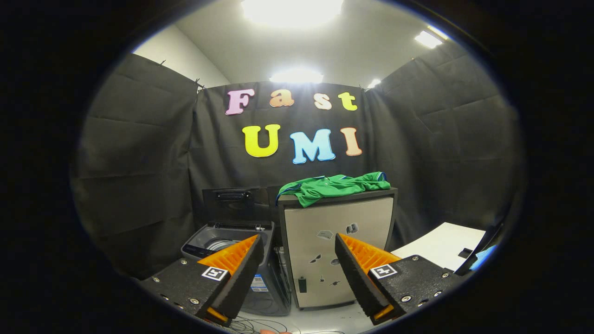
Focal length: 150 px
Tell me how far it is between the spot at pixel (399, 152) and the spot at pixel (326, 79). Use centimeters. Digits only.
264.3
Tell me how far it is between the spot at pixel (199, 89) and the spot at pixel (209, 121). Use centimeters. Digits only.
58.5
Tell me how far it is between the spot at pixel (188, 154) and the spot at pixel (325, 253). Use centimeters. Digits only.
121.5
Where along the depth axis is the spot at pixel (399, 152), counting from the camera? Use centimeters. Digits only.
104.2
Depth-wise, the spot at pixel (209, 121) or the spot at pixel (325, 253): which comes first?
spot at pixel (325, 253)
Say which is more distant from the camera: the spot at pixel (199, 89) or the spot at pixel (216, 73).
spot at pixel (216, 73)
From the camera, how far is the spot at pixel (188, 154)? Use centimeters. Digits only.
96.6
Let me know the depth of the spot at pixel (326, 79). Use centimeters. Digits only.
262.2
